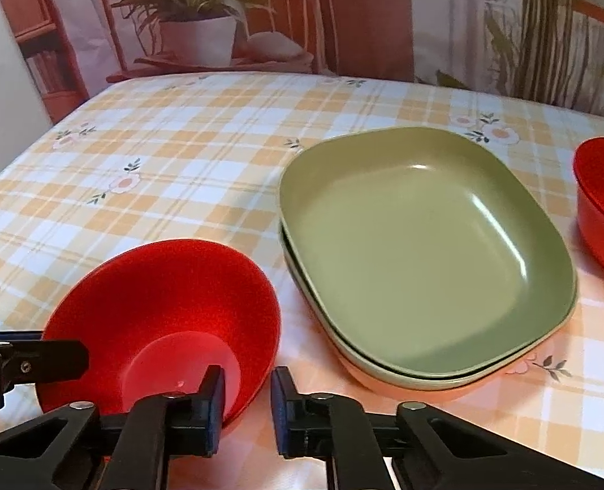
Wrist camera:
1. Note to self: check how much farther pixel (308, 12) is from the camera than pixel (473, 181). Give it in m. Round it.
The front-to-back separation from pixel (473, 181) back to pixel (308, 12) is 0.26 m.
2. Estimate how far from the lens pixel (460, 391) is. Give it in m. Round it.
Relative to the camera, pixel (460, 391) sits at a depth of 0.19 m.
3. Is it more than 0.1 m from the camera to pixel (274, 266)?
Yes
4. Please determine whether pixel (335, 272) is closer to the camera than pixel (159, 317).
No
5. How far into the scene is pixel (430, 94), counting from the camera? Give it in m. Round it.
The estimated depth of pixel (430, 94) from the camera is 0.43 m.
